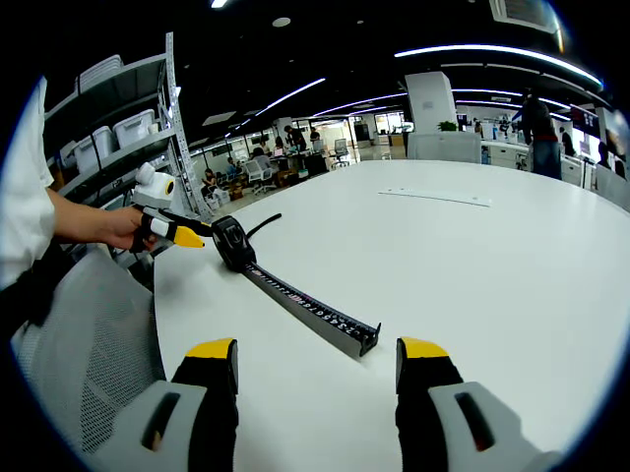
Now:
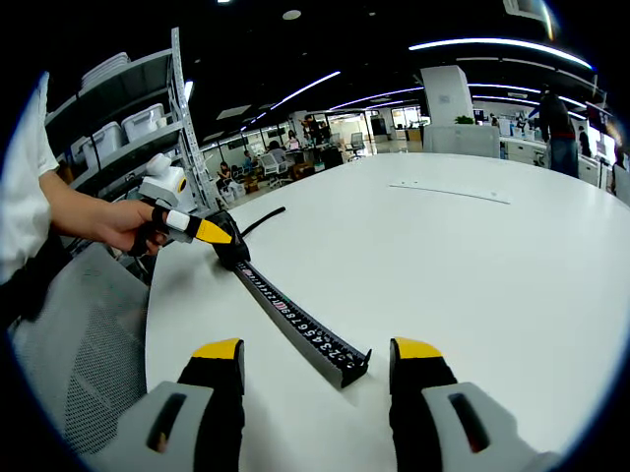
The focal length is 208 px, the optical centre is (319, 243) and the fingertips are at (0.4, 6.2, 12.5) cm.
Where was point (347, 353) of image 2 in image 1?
[361, 328]
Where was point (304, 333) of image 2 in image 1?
[322, 318]
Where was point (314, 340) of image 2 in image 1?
[331, 322]
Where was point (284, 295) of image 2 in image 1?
[297, 289]
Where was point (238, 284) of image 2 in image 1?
[249, 284]
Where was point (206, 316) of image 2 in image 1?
[221, 313]
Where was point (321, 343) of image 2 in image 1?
[337, 324]
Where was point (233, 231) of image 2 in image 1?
[241, 236]
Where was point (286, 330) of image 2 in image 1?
[304, 318]
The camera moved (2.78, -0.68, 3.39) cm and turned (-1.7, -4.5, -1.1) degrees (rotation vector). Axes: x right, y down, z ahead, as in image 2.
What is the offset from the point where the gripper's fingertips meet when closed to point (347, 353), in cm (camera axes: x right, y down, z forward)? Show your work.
Match in image 1: (361, 328)
Lens distortion: large, but it has little effect on this depth
Without the rotation = (361, 328) rotated by (1.7, 4.5, 1.1) degrees = (376, 323)
Shift in y = 323 - 353 = -30 px
Pixels from centre = 323 - 243 = 80 px
Depth = (focal length · move down - pixels from centre · move ahead) / shift = (208 · (-0.68) - 80 · 3.39) / (-30) = (-141.44 - 271.2) / (-30) = -412.64 / (-30) = 13.8 cm
Right of the camera ≈ 2.1 cm
Down from the camera ≈ 8.2 cm
From the fingertips = (right, down, depth) - fingertips = (2.1, 8.2, 13.8) - (0.4, 6.2, 12.5) = (1.7, 2.0, 1.3) cm
Between the fingers? no
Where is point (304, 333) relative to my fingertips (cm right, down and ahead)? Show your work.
Match in image 1: (322, 318)
Lens distortion: small
Without the rotation = (322, 318) rotated by (1.7, 4.5, 1.1) degrees = (337, 312)
Shift in x = 337 - 304 = 33 px
Pixels from centre = 337 - 319 = 18 px
Depth = (focal length · move right - pixels from centre · move ahead) / shift = (208 · 2.78 - 18 · 3.39) / 33 = (578.24 - 61.02) / 33 = 517.22 / 33 = 15.7 cm
Right of the camera ≈ -1.2 cm
Down from the camera ≈ 7.4 cm
From the fingertips = (right, down, depth) - fingertips = (-1.2, 7.4, 15.7) - (0.4, 6.2, 12.5) = (-1.6, 1.2, 3.2) cm
Between the fingers? no
